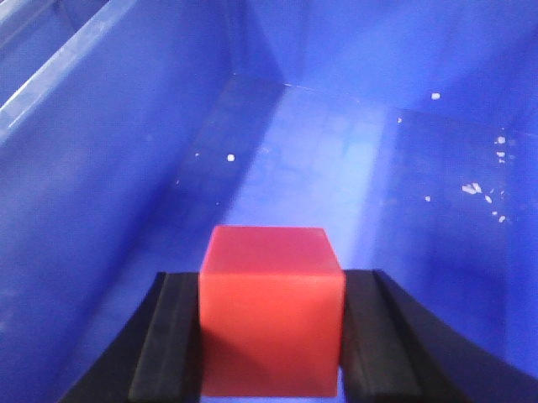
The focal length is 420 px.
camera-to-red block at (273, 281) distance (centimeters)	9.7
the big blue bin at (374, 122) fingertip range (centimeters)	36.5
jaw alignment to the red block at (273, 281) (centimeters)	right by 0.0; up by 1.6
